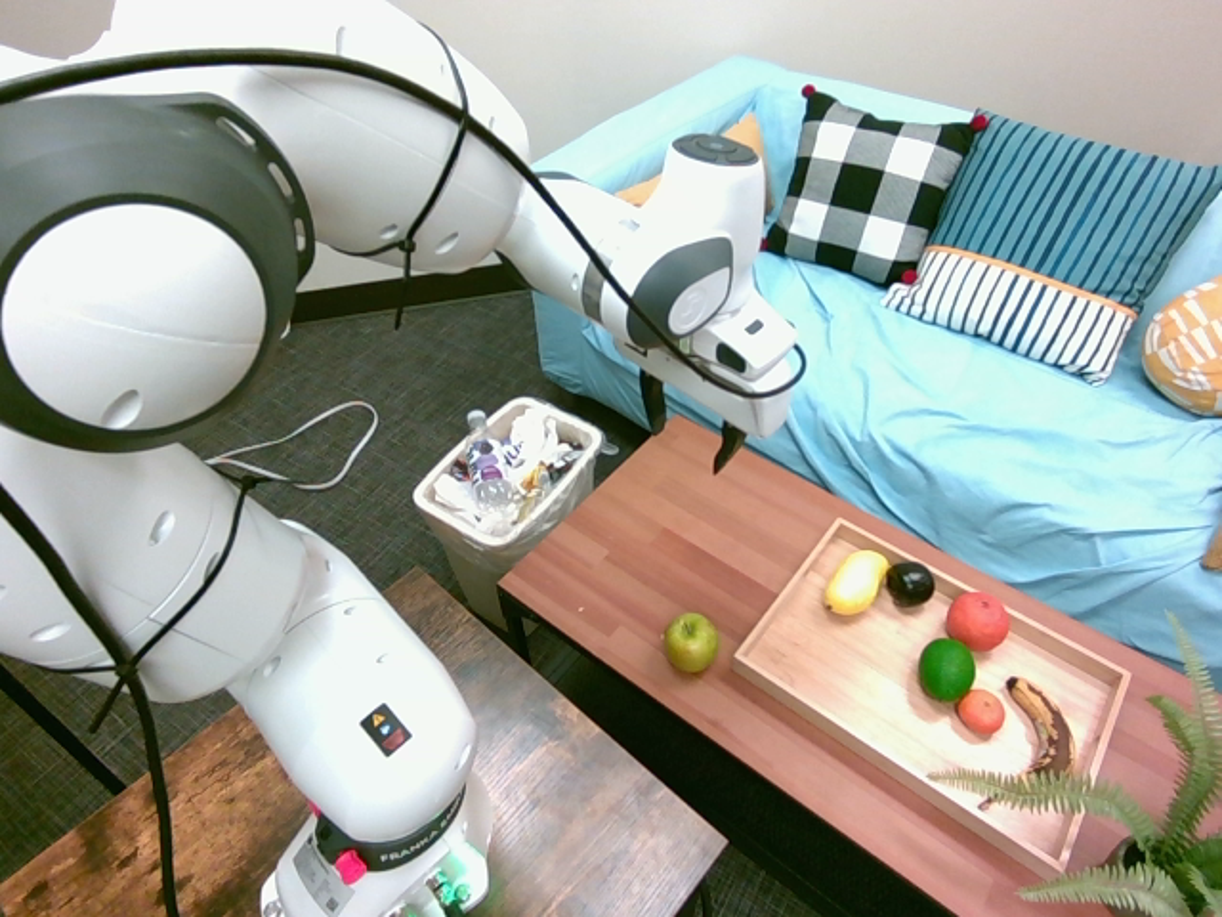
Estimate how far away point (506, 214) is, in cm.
37.6
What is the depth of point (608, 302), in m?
0.568
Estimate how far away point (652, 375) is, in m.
0.796
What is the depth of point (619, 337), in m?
0.787
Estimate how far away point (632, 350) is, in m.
0.783
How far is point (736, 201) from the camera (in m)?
0.575
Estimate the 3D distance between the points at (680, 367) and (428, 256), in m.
0.397
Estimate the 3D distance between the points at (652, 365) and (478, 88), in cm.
44.2
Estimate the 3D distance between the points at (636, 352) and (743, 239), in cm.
20.4
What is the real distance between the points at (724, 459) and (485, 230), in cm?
46.9
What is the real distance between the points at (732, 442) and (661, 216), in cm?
27.9
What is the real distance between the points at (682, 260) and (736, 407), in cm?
20.6
